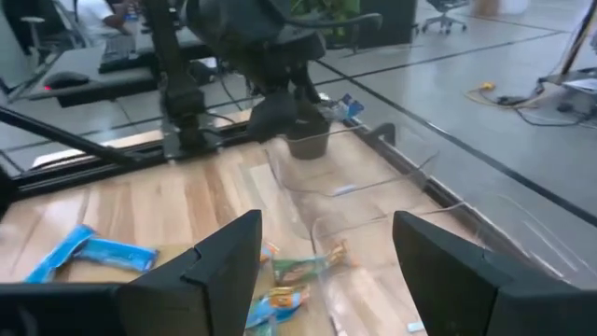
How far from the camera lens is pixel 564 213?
1.710 metres

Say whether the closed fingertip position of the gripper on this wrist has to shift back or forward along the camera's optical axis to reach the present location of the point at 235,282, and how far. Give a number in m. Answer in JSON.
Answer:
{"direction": "back", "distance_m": 0.034}

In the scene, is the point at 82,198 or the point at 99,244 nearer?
the point at 99,244

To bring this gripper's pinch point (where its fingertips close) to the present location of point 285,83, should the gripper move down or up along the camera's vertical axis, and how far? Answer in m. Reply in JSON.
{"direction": "up", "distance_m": 0.123}

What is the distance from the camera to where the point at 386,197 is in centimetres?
54.6

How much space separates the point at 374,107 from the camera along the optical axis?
302.0 cm

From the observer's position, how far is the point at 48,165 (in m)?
0.671

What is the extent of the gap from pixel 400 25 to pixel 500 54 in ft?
4.509

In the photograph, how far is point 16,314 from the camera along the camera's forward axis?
3.5 centimetres

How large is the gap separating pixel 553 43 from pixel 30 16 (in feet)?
22.258

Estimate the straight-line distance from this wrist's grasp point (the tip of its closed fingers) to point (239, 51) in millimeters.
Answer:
278

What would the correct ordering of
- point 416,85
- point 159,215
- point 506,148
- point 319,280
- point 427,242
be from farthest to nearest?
point 416,85
point 506,148
point 159,215
point 319,280
point 427,242

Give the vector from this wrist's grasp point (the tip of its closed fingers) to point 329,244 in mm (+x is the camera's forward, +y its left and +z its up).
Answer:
(356, -35, -94)

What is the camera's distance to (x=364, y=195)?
1.809ft

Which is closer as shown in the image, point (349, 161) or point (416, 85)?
point (349, 161)

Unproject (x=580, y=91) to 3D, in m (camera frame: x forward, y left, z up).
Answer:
(2.655, -2.478, 0.694)

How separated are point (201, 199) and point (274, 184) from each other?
0.140 m

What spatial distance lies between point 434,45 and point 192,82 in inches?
177.70

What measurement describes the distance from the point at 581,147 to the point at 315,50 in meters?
2.785

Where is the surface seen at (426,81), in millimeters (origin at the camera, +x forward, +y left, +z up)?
(3444, -1444, 1014)

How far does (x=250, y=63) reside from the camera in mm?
342

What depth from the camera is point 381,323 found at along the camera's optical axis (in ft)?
1.187

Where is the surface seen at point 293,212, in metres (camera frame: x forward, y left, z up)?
(0.528, 0.012, -0.073)

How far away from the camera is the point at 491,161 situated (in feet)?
7.047

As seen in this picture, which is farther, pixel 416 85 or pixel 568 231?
pixel 416 85

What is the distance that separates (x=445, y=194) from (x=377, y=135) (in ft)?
0.700

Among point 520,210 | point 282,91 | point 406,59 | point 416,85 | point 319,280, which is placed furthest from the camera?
point 406,59
